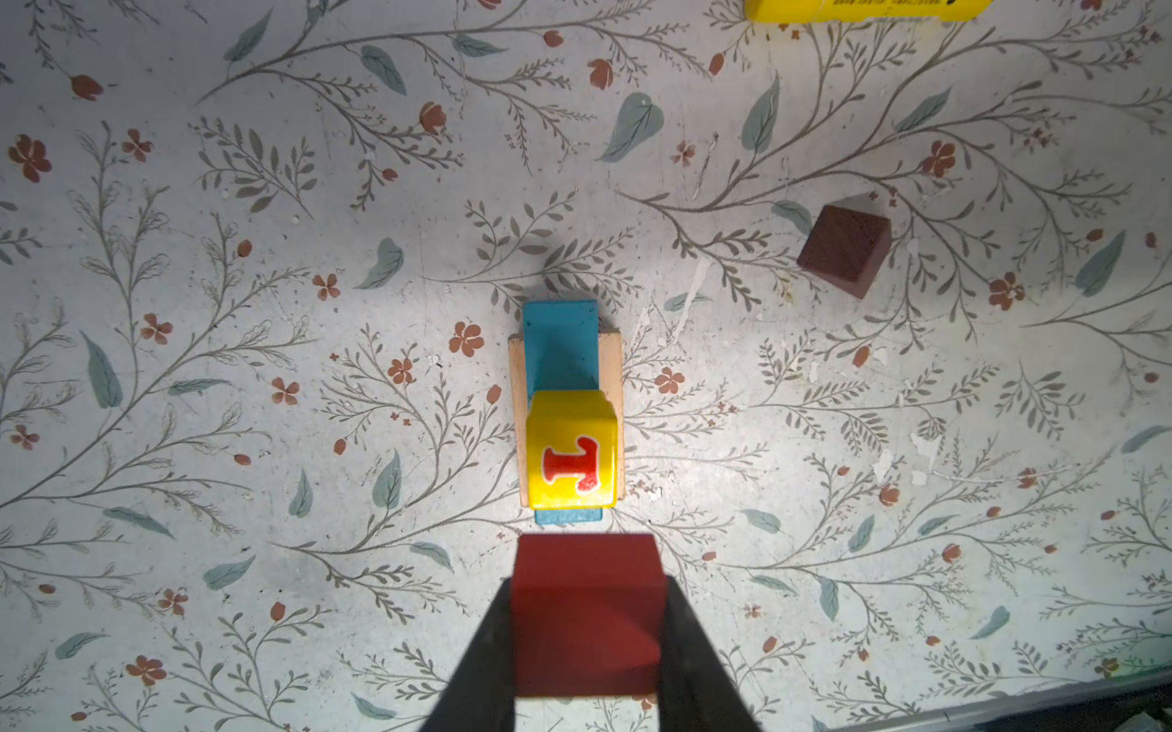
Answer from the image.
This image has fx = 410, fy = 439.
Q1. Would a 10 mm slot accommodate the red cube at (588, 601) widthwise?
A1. Nope.

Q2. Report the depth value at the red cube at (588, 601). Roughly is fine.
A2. 3 in.

